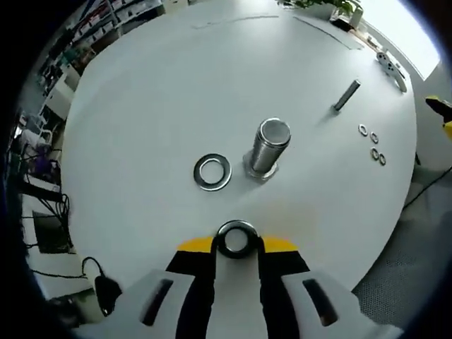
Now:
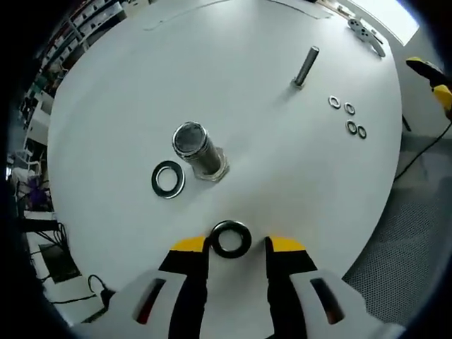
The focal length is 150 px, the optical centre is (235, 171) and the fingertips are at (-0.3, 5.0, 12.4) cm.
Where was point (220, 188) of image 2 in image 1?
[266, 189]
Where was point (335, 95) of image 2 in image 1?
[364, 124]
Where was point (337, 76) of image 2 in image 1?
[366, 107]
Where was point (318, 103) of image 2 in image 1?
[350, 129]
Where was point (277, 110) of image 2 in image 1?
[318, 129]
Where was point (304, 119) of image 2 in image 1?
[339, 141]
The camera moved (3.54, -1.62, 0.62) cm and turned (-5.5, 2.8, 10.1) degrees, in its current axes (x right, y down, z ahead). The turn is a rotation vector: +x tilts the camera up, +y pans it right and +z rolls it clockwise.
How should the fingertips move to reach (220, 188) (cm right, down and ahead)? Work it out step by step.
Same point in image 1: (266, 189)
Lens distortion: small
Without the rotation = (266, 189) rotated by (5.5, -2.8, -10.1) degrees = (260, 170)
Disparity in x = 260 - 220 = 40 px
Pixels from centre = 260 - 235 = 25 px
Depth = (focal length * move right - pixels from centre * move ahead) / disparity = (150 * 3.54 - 25 * 0.62) / 40 = (531 - 15.5) / 40 = 515.5 / 40 = 12.9 cm
Right of the camera = (x - centre x) * depth / focal length = (220 - 235) * 12.9 / 150 = -1.3 cm
Down from the camera = (y - centre y) * depth / focal length = (188 - 171) * 12.9 / 150 = 1.5 cm
From the fingertips = (right, down, depth) - fingertips = (-1.3, 1.5, 12.9) - (-0.3, 5.0, 12.4) = (-1.0, -3.5, 0.5) cm
Would closing now pinch that exact spot? no
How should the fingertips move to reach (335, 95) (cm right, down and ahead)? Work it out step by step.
Same point in image 1: (364, 124)
Lens distortion: too large to triangulate
Depth by eye ≈ 14.9 cm
Right of the camera ≈ 13.5 cm
Down from the camera ≈ -10.3 cm
From the fingertips = (right, down, depth) - fingertips = (13.5, -10.3, 14.9) - (-0.3, 5.0, 12.4) = (13.8, -15.3, 2.5) cm
Would closing now pinch that exact spot? no
